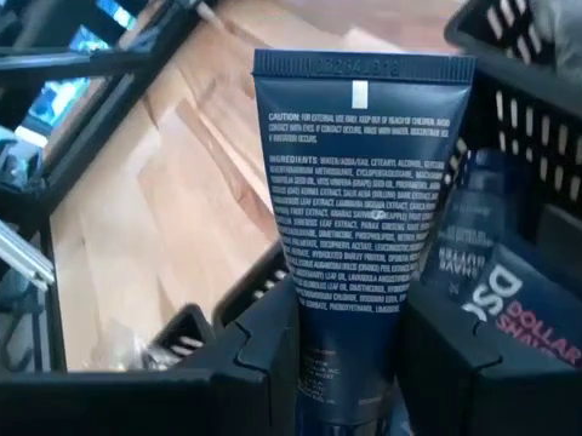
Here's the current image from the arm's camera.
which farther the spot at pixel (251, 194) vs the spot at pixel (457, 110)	The spot at pixel (251, 194)
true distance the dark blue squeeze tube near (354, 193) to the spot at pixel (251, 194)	8.0 inches
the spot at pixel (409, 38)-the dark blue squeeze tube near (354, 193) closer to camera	The dark blue squeeze tube near (354, 193)
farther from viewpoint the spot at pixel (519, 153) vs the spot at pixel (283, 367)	The spot at pixel (519, 153)
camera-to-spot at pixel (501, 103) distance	5.7 inches
